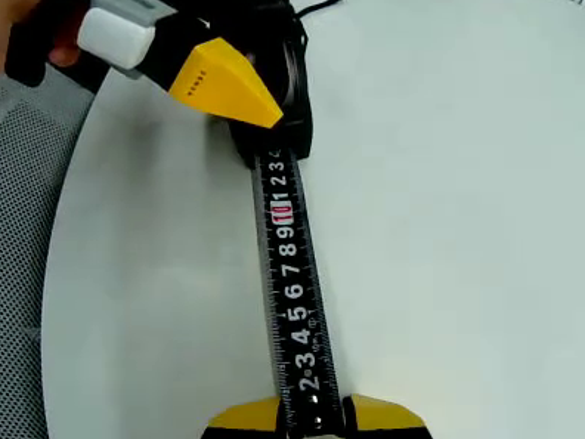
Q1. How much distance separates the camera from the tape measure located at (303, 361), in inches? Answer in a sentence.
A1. The depth of the tape measure located at (303, 361) is 5 in.

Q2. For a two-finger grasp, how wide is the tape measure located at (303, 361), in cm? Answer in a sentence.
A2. The tape measure located at (303, 361) has a width of 2 cm.

